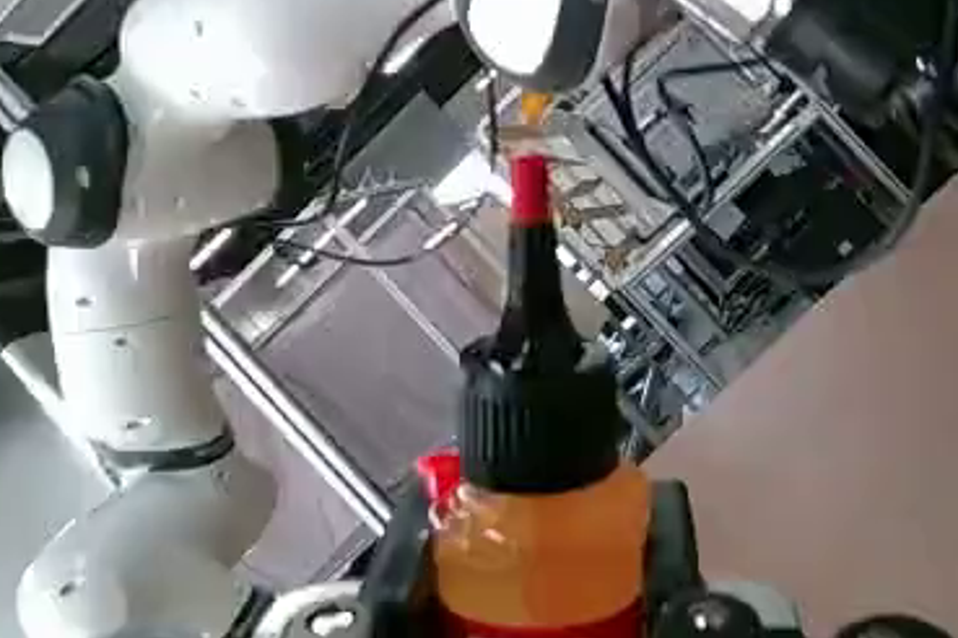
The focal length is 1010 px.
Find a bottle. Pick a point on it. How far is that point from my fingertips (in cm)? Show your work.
Where the fingertips would meet: pixel (553, 522), depth ~ 15.6 cm
Bottle: pixel (538, 535), depth ~ 12.3 cm
Forward = object depth - fingertip depth = 12.3 - 15.6 = -3.3 cm
Right of the fingertips ~ 0.0 cm
Down from the fingertips ~ -1.0 cm
Total distance = sqrt(forward**2 + right**2 + down**2) = sqrt((-3.3)**2 + 0.0**2 + (-1.0)**2) = 3.4 cm
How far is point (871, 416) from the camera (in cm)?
88.7
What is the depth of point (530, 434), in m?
0.126
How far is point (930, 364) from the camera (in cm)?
88.2
